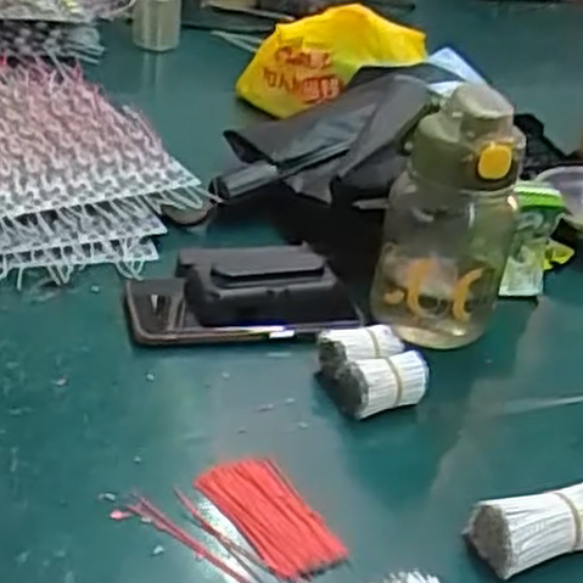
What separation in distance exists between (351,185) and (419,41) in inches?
10.21

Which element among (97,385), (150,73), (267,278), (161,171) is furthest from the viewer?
(150,73)

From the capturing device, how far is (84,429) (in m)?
0.530

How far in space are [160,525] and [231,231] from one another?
316 millimetres

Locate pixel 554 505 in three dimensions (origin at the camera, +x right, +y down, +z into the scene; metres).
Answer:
(0.137, 0.112, 0.484)

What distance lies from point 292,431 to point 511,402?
6.98 inches

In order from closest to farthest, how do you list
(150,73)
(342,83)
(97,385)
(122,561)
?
(122,561)
(97,385)
(342,83)
(150,73)

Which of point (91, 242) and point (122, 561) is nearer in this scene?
point (122, 561)

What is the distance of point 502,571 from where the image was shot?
1.547 ft

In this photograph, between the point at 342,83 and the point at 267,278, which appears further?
the point at 342,83

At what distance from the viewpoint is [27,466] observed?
497 mm

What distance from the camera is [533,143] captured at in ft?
3.001

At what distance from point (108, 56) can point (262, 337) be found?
57.8 cm

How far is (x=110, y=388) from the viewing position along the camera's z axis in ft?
1.853

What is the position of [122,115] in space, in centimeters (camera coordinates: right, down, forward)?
(-15.2, -15.8, 83.1)

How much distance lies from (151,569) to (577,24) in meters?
1.041

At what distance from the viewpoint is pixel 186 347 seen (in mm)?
615

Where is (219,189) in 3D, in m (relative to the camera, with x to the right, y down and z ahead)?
(-0.058, -0.082, 0.745)

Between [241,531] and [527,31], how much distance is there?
3.189 feet

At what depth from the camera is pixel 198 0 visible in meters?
1.216

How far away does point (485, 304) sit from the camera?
2.103ft

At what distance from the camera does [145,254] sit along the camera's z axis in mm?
710
